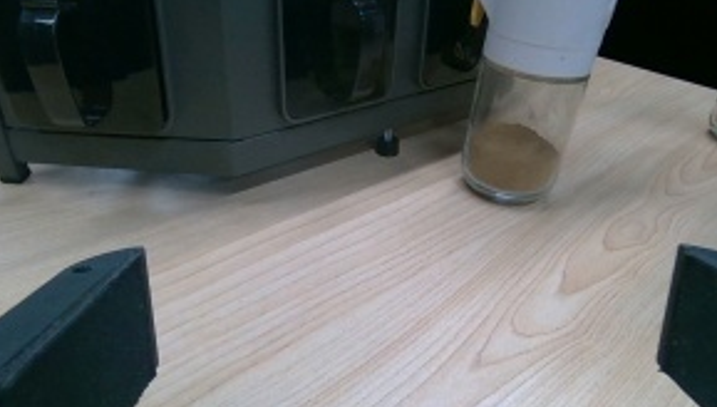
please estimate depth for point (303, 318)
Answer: I'd estimate 9.5 inches.
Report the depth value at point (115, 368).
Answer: Close to 3.1 inches.
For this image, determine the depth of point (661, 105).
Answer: Its depth is about 22.2 inches.
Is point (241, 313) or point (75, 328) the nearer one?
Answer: The nearer one is point (75, 328).
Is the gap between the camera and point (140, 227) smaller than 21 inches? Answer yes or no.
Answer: yes
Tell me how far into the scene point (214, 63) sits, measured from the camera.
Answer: Roughly 10.8 inches.
